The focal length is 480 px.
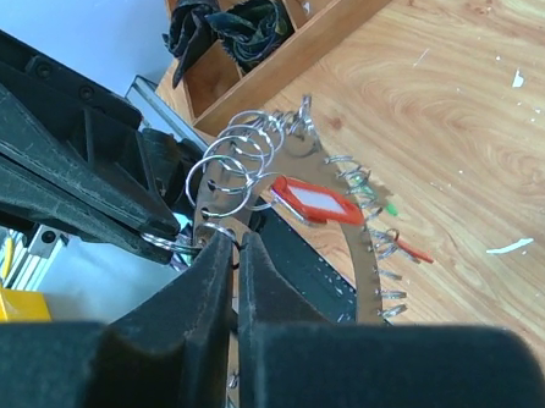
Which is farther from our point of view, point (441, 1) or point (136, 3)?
point (136, 3)

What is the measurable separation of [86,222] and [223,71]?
49.8 centimetres

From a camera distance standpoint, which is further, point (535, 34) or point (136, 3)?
point (136, 3)

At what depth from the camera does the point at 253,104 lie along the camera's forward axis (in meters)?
0.567

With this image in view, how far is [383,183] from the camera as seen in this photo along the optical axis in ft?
1.472

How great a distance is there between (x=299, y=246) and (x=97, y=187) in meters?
0.365

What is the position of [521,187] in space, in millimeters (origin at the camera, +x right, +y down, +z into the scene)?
(192, -13, 371)

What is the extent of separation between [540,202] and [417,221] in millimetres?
97

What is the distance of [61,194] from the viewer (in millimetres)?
145

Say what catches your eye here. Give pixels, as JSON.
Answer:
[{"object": "white window", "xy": [317, 200]}]

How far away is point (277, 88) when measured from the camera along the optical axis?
554 millimetres

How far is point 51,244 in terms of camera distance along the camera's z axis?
0.210m

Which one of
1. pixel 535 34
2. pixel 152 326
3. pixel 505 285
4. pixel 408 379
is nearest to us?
pixel 408 379

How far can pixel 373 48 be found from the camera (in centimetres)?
48.9

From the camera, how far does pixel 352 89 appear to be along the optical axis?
0.495 m

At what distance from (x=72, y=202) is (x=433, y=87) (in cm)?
37.5

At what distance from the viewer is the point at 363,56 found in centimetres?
49.4

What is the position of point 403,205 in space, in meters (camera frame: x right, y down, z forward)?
(0.117, 0.001, 0.430)
